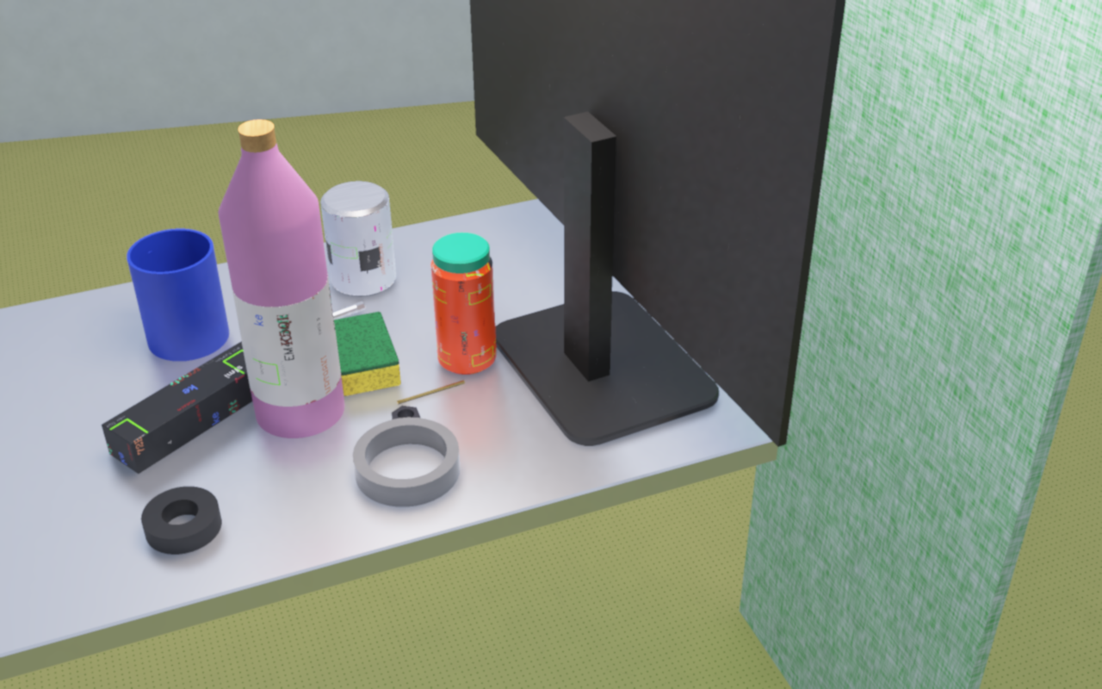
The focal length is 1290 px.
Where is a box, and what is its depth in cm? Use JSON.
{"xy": [179, 411], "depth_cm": 122.6}
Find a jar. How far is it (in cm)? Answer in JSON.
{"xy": [463, 302], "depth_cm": 127.1}
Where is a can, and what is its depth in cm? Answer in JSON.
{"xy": [359, 238], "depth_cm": 139.8}
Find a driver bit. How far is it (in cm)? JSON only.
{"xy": [430, 392], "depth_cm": 130.4}
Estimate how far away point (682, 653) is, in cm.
221.5
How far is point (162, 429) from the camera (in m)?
1.213
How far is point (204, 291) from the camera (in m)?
1.322
